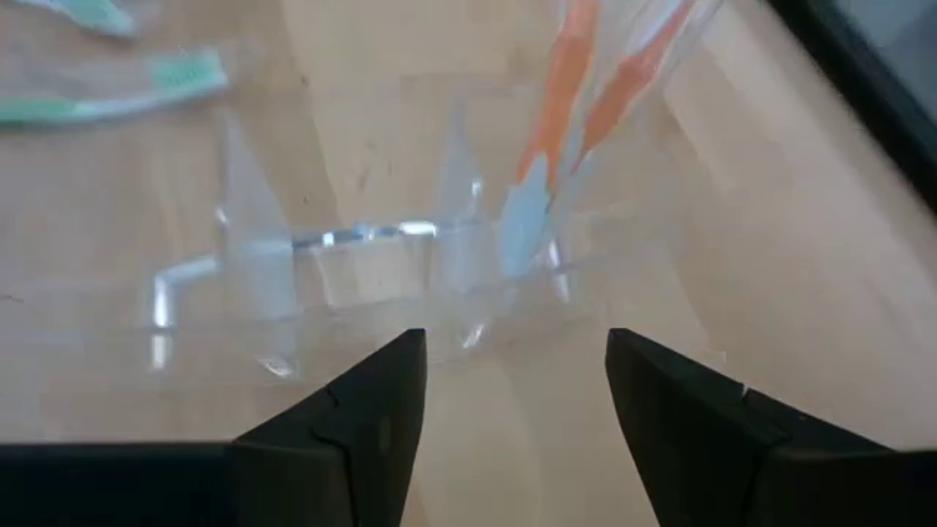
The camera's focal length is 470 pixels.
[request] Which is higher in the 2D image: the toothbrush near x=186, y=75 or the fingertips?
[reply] In the 2D image, the toothbrush near x=186, y=75 appears higher than the fingertips.
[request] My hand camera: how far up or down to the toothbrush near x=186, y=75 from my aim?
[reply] It's 2.4 inches up.
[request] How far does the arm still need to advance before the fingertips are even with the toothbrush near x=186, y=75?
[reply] Looks like 5.5 inches.
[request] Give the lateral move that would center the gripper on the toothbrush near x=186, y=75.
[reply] 5.7 inches left.
